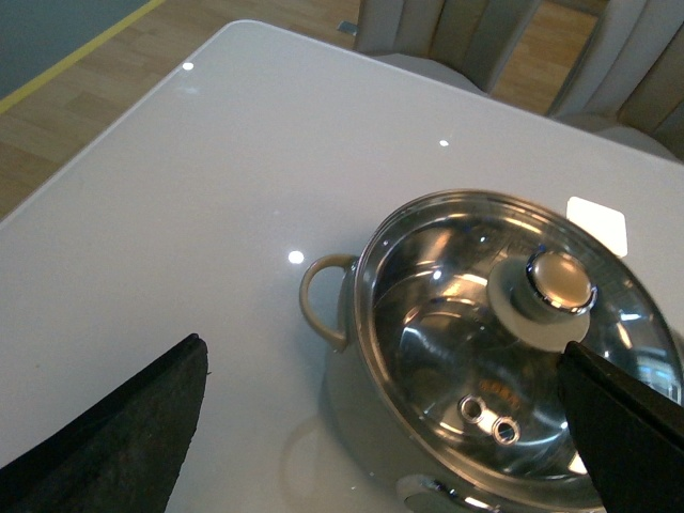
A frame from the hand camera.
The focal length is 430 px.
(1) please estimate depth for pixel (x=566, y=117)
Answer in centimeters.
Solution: Estimated at 123.3 centimeters.
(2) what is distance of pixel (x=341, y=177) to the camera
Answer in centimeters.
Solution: About 55.7 centimeters from the camera.
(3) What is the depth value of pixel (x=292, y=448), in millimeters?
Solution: It's about 356 millimeters away.
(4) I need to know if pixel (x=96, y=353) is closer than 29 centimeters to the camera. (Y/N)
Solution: N
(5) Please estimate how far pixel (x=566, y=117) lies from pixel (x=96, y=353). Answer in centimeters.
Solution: ~132.4 centimeters
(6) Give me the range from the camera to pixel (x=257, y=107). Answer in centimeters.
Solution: Pixel (x=257, y=107) sits about 62.1 centimeters away.
